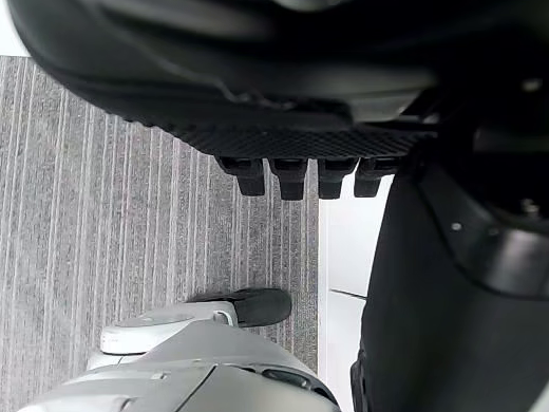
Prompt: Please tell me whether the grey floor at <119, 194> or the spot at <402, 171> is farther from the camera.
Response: The grey floor at <119, 194>.

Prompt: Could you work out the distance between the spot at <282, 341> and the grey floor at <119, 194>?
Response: Approximately 40.5 cm.

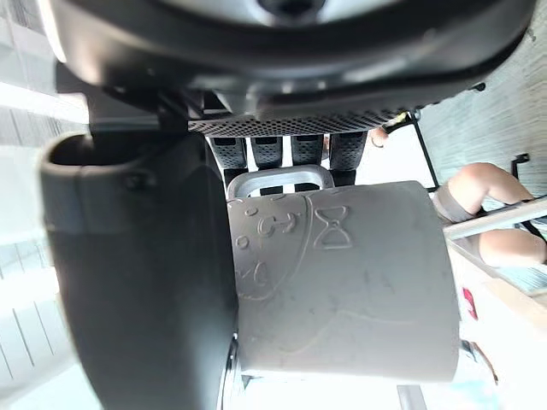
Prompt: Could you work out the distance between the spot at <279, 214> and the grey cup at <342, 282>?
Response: Approximately 2.9 cm.

